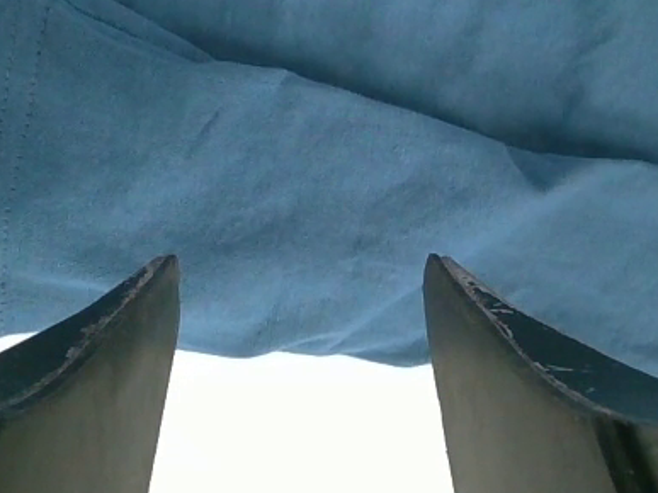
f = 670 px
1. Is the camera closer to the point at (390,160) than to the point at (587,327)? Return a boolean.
true
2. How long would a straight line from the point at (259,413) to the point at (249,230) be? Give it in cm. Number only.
8.6
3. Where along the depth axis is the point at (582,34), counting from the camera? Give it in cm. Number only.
22.6
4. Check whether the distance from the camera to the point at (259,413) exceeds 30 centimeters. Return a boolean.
false
